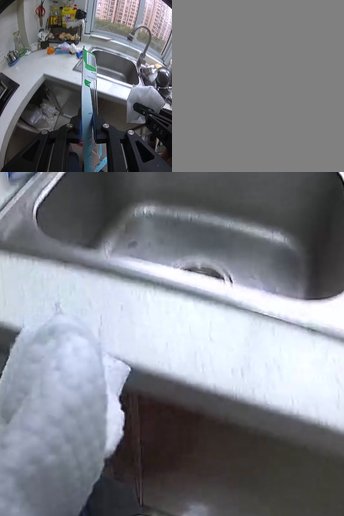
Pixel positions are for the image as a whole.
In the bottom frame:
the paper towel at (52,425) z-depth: 6.9 cm.
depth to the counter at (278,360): 33.4 cm.
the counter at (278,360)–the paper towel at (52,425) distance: 28.9 cm.
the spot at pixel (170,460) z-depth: 58.9 cm.
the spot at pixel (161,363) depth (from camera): 32.8 cm.
